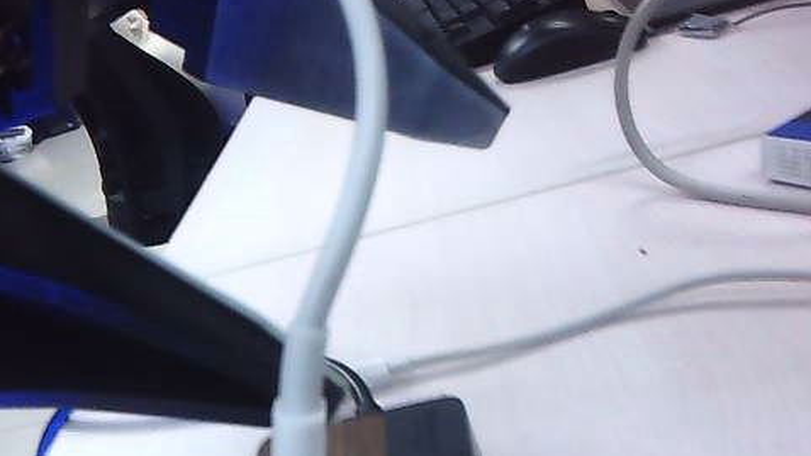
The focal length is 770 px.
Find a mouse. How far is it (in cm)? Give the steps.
Location: (555, 43)
Edge pixels: (552, 13), (567, 71)
Size in the image = sqrt((567 - 552)^2 + (71 - 13)^2) = 60 px
Physical size ≈ 4.7 cm
Distance = focal length * physical size / size in the image = 770 * 4.7 / 60 = 60.3 cm
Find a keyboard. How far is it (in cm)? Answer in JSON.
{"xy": [475, 2], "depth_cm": 75.7}
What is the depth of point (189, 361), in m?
0.109
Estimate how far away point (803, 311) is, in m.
0.277
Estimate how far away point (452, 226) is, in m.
0.429
